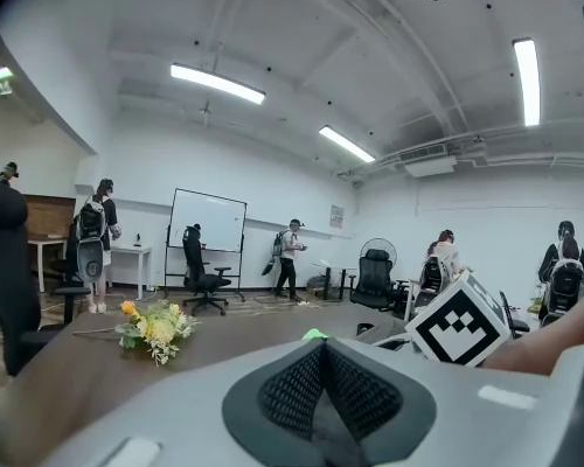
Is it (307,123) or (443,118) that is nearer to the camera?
(443,118)

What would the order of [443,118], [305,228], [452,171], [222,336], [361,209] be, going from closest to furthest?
[222,336] < [443,118] < [452,171] < [305,228] < [361,209]

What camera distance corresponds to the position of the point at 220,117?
112.27 inches

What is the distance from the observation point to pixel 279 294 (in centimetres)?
338.2

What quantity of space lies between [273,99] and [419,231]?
3559 millimetres

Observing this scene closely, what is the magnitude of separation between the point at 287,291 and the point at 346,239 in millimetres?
2058

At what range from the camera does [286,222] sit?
3.72m

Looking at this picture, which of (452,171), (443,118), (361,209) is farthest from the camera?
(361,209)

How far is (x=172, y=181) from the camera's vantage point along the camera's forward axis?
2754mm

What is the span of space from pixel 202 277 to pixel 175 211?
3.834 feet

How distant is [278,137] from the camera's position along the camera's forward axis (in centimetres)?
330.1

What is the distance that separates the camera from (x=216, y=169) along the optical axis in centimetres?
310.2

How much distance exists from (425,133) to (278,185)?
2.99 meters

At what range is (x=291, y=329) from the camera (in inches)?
21.09

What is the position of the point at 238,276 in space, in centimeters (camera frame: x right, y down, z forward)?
(-94.4, 73.2, 303.0)

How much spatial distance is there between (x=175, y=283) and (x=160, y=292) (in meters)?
0.30

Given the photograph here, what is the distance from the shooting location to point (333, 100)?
2405 millimetres

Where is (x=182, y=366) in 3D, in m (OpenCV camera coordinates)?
(-0.244, 0.270, 0.292)

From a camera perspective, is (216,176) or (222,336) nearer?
(222,336)

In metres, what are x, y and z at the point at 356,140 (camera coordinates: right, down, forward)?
(1.226, -1.881, 3.190)

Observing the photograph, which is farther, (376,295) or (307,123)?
(307,123)

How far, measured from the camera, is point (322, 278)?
395.5 cm

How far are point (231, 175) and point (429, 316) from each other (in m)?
3.54
